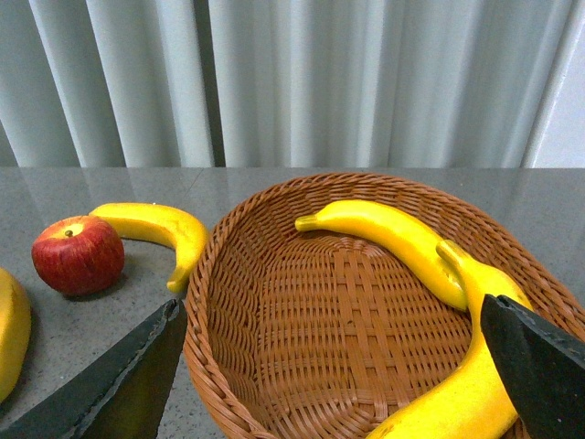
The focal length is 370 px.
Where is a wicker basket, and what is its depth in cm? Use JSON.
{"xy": [315, 334], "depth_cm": 28.9}
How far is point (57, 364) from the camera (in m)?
0.278
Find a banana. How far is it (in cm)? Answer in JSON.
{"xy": [167, 226], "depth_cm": 38.9}
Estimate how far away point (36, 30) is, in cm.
56.8
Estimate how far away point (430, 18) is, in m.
0.540
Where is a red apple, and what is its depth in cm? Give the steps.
Position in the image: (78, 253)
Edge pixels: (66, 219), (91, 293)
Apparent size = √((91 - 66)² + (293 - 219)²) = 78 px
True size ≈ 7.2 cm
Distance from the camera = focal length × true size / apparent size = 370 × 7.2 / 78 = 34.2 cm
